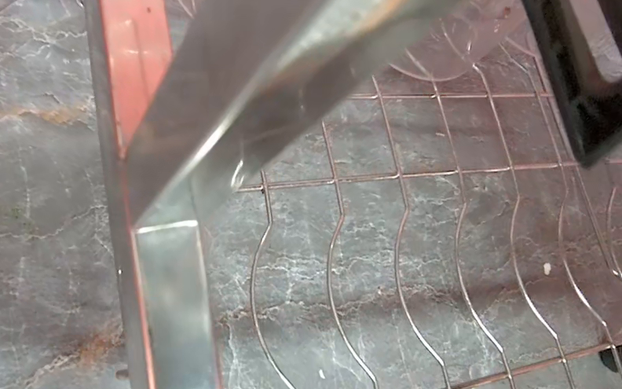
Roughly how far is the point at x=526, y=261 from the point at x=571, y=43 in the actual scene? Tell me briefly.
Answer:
Just about 0.207 metres.
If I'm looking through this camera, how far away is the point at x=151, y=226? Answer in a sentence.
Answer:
I'd estimate 0.080 metres.
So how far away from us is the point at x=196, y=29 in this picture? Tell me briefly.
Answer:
Estimated at 0.064 metres.
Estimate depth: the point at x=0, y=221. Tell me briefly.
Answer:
Somewhere near 0.199 metres.
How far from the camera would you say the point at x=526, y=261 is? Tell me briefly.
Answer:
Roughly 0.356 metres.
